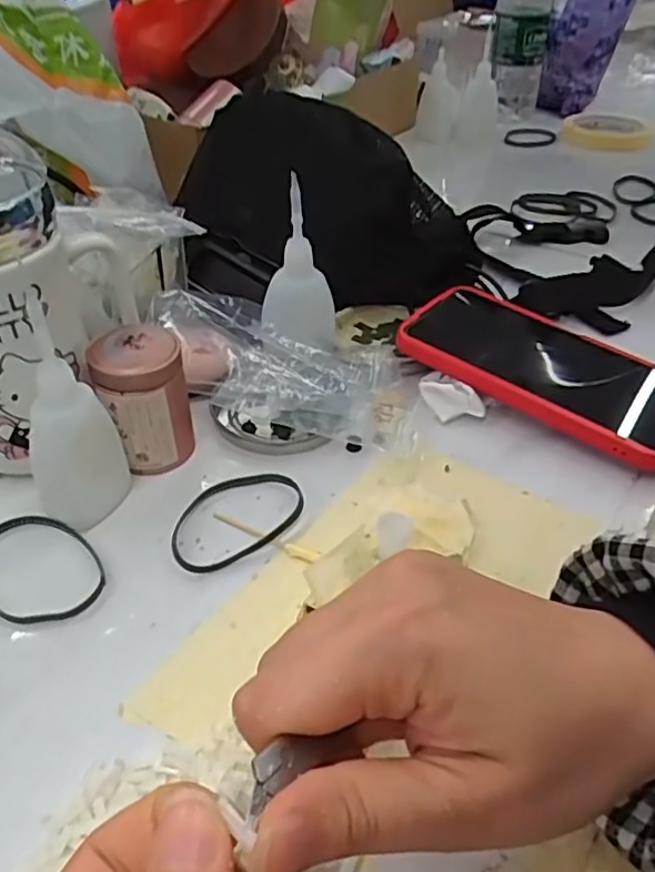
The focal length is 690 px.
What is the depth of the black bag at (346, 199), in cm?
48.0
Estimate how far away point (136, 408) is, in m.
0.33
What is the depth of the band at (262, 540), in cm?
33.1
